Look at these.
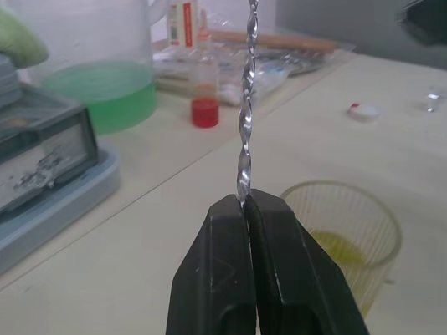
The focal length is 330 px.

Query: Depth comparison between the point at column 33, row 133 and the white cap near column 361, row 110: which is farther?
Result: the white cap near column 361, row 110
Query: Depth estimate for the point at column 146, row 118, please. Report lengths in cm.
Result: roughly 46.2 centimeters
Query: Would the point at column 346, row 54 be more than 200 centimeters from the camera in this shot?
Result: no
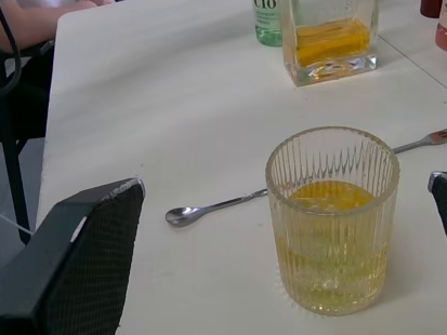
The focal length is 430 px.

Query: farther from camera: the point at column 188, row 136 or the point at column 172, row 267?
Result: the point at column 188, row 136
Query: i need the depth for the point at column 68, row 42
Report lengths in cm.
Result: roughly 60.4 centimeters
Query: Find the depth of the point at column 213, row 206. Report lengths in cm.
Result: roughly 32.9 centimeters
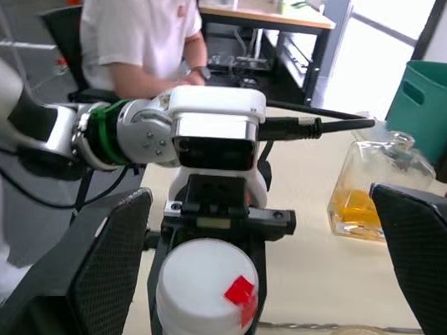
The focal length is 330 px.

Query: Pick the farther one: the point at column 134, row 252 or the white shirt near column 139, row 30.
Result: the white shirt near column 139, row 30
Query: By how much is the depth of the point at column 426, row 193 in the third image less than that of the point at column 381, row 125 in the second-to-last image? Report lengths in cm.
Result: 28.9 centimeters
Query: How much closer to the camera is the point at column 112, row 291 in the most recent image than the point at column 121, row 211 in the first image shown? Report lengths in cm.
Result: 24.8 centimeters
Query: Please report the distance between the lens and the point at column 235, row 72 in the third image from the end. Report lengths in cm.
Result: roughly 49.4 centimeters
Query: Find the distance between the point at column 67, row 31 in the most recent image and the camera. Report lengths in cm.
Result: roughly 103.2 centimeters
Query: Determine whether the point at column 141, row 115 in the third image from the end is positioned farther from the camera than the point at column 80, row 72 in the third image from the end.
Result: yes
